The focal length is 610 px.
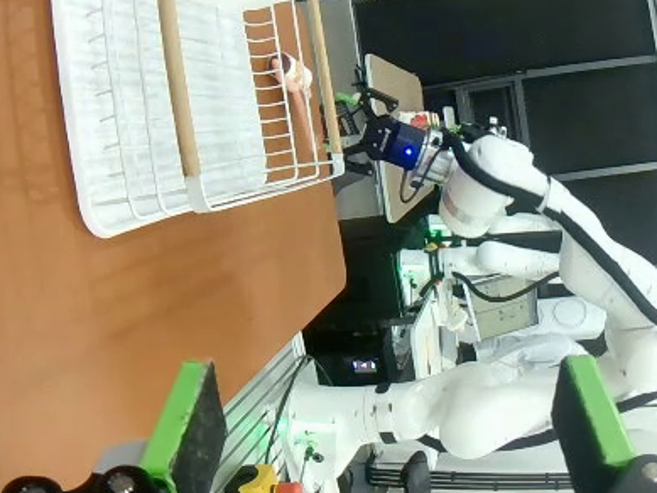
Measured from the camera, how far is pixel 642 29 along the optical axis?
3.251 metres

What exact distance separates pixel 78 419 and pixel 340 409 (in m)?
0.660

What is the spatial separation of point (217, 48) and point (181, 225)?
0.918ft

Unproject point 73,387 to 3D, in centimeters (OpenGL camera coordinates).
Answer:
(-22.0, -12.2, -48.8)

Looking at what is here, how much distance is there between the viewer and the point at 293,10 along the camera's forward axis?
113.7 centimetres

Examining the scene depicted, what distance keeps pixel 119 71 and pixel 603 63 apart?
11.487ft

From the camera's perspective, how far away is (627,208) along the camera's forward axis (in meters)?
3.561

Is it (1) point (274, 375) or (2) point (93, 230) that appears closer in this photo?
(2) point (93, 230)

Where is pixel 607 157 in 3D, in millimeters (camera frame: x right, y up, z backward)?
(1734, 540, -3519)

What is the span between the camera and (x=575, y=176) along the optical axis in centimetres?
360.4

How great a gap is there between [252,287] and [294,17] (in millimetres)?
572

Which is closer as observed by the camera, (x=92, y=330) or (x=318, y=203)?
(x=92, y=330)

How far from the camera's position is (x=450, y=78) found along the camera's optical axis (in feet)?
11.990

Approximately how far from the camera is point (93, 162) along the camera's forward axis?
544mm

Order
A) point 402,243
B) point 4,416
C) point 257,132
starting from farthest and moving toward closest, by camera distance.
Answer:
point 402,243 > point 257,132 > point 4,416

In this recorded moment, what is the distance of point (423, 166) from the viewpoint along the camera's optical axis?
100.1cm

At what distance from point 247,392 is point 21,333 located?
1.874 feet

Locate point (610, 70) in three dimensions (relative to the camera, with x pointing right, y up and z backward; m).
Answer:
(1.726, 1.075, -3.375)

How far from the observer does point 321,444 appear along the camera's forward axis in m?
1.092

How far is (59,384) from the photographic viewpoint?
18.58 inches

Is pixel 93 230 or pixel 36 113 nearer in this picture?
pixel 36 113

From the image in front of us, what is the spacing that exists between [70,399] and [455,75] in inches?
138.52

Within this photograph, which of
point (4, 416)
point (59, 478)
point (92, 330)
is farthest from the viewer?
point (92, 330)
